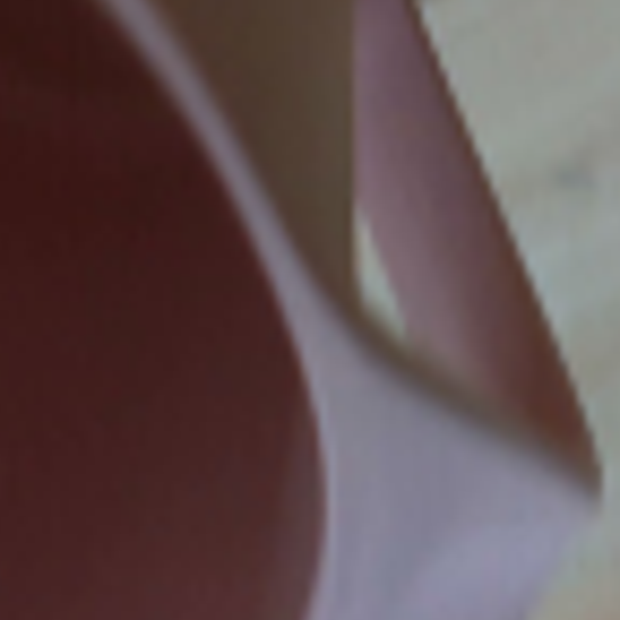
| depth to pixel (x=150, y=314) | 136mm |
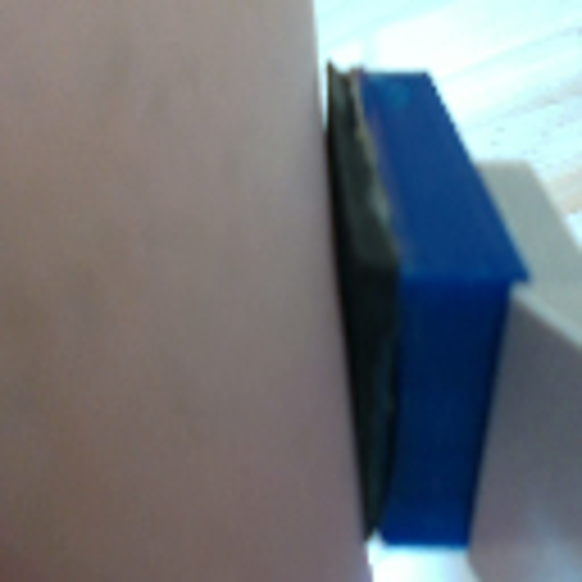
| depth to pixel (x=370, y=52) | 390mm |
